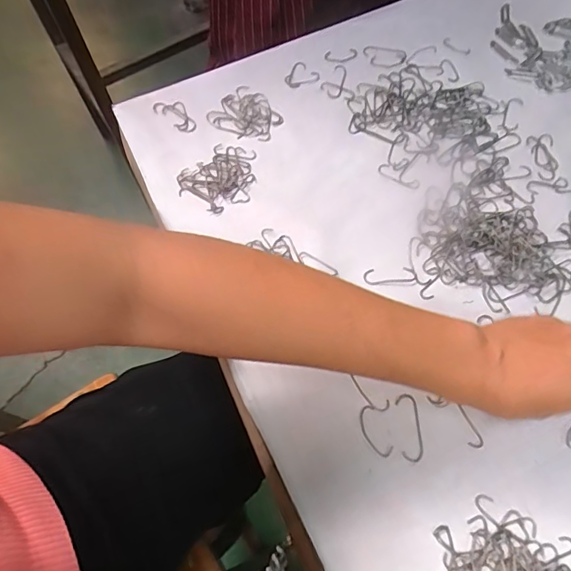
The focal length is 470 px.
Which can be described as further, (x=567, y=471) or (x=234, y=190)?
(x=234, y=190)

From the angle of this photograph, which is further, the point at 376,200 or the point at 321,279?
the point at 376,200

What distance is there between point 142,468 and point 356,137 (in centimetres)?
36.6

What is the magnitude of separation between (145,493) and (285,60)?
451 millimetres

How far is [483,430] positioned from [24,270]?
1.045ft

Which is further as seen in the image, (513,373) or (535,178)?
(535,178)

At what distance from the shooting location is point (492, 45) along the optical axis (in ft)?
1.732

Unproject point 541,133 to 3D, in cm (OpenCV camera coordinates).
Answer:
(25.3, -15.1, 47.0)

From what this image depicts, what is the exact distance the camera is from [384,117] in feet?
1.583

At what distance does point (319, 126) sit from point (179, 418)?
31.4cm

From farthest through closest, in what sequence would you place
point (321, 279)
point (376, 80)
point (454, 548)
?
point (376, 80) > point (454, 548) > point (321, 279)

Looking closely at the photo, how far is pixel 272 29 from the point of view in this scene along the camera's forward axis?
0.636 m

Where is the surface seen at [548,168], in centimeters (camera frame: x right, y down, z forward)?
(24.9, -11.1, 45.0)

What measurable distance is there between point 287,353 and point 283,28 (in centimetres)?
53.4

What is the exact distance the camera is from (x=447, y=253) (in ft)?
1.350

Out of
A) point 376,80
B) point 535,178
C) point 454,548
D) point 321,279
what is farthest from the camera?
point 376,80

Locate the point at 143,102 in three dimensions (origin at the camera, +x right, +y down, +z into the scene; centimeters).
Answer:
(-14.9, -19.2, 49.5)

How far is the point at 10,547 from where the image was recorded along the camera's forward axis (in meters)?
0.286

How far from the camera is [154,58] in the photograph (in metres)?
1.167

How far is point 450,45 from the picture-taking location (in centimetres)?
52.9

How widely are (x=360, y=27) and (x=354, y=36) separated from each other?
18mm

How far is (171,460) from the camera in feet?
1.301

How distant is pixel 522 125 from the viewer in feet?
1.556
